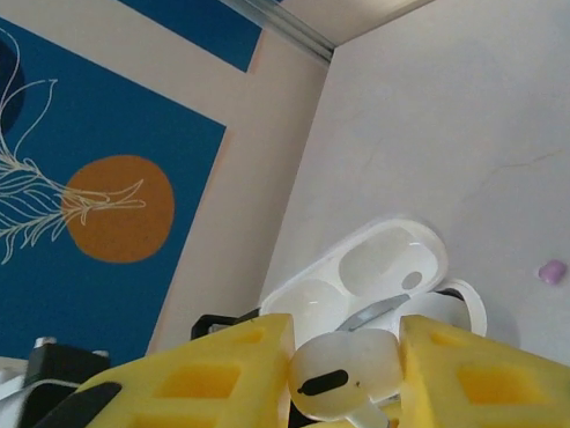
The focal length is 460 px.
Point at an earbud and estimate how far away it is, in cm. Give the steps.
Position in the image: (341, 371)
Edges: (334, 420), (355, 332)
Size in the image = √((355 − 334)² + (420 − 332)²) = 90 px
True size ≈ 1.6 cm
Distance = focal length × true size / size in the image = 460 × 1.6 / 90 = 8.2 cm
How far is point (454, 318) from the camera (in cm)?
10.4
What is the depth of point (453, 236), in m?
0.49
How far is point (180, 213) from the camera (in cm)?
73.2
